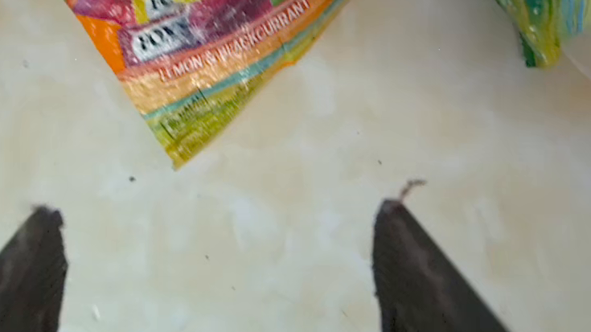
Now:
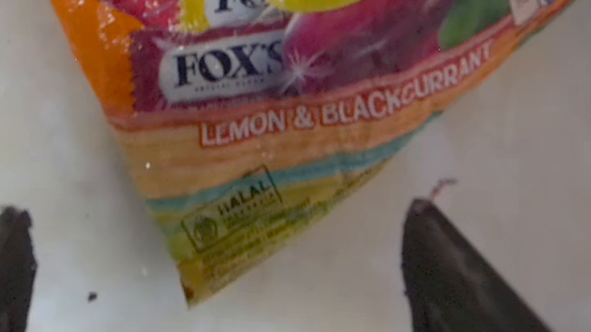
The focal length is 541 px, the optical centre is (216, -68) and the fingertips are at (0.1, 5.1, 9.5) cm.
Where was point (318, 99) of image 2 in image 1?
[213, 45]
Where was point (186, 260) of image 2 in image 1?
[169, 146]
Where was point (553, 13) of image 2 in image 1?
out of view
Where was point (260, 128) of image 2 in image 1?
[189, 66]
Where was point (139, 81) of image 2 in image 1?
[124, 53]
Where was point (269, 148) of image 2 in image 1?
[196, 76]
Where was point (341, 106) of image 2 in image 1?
[227, 47]
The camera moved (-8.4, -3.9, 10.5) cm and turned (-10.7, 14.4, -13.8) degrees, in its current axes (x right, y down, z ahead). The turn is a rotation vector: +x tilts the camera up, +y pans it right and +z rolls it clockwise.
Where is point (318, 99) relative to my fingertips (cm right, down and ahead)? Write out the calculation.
In image 1: (213, 45)
Lens distortion: small
With the camera's turn undone = (213, 45) rotated by (10.7, -14.4, 13.8) degrees = (61, -76)
Parallax in x = 61 - 318 = -257 px
Pixels from centre = 61 - 216 = -155 px
Depth = (focal length × move right - pixels from centre × move ahead) / parallax = (541 × (-8.4) - (-155) × 10.5) / (-257) = (-4544.4 - (-1627.5)) / (-257) = -2916.9 / (-257) = 11.3 cm
Right of the camera ≈ 2.1 cm
Down from the camera ≈ 3.3 cm
Offset = (right, down, depth) - fingertips = (2.1, 3.3, 11.3) - (0.1, 5.1, 9.5) = (2.0, -1.8, 1.8) cm
Would closing now pinch that exact spot? no
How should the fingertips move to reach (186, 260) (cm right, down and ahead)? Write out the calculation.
In image 1: (169, 146)
Lens distortion: small
With the camera's turn undone = (169, 146) rotated by (10.7, -14.4, 13.8) degrees = (-6, 13)
Parallax in y = 13 - 260 = -247 px
Pixels from centre = 13 - (-68) = 81 px
Depth = (focal length × move down - pixels from centre × move ahead) / parallax = (541 × (-3.9) - 81 × 10.5) / (-247) = (-2109.9 - 850.5) / (-247) = -2960.4 / (-247) = 12.0 cm
Right of the camera ≈ -0.6 cm
Down from the camera ≈ 6.8 cm
Offset = (right, down, depth) - fingertips = (-0.6, 6.8, 12.0) - (0.1, 5.1, 9.5) = (-0.7, 1.7, 2.5) cm
Would closing now pinch that exact spot? no
